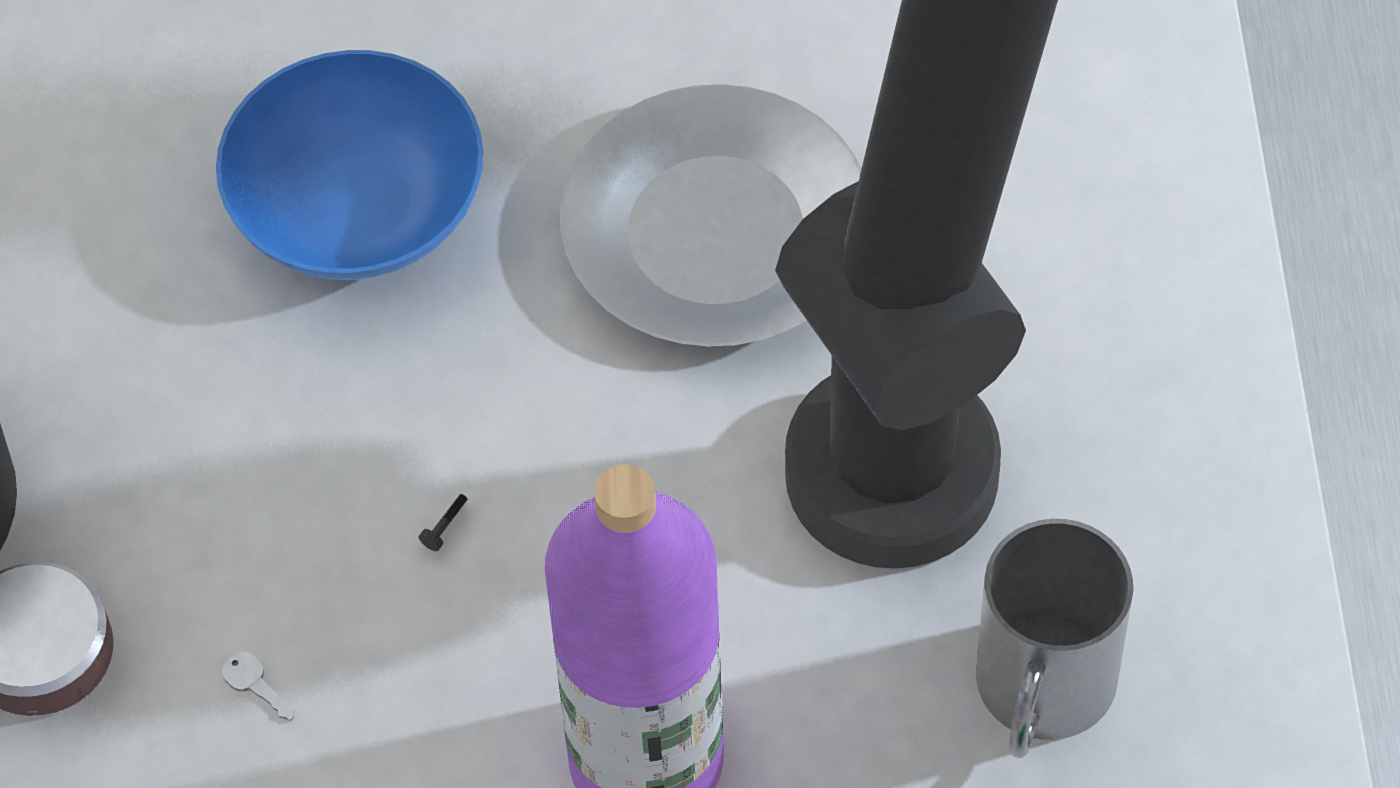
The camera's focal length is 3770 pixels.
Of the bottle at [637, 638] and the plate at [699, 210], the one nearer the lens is the bottle.
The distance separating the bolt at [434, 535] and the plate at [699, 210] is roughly 0.28 m.
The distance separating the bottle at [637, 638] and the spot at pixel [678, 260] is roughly 0.44 m.
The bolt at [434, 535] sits 2.18 m from the camera.
